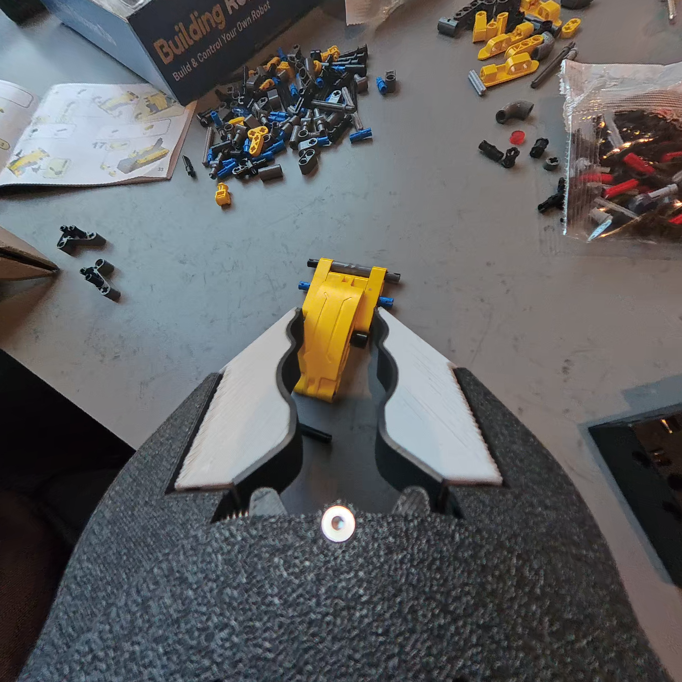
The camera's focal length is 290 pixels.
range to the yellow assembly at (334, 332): 14 centimeters
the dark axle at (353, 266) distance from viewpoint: 16 centimeters
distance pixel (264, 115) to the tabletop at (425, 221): 15 centimeters
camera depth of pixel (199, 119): 24 centimeters
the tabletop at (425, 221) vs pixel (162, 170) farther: Pixel (162, 170)
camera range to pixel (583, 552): 5 centimeters
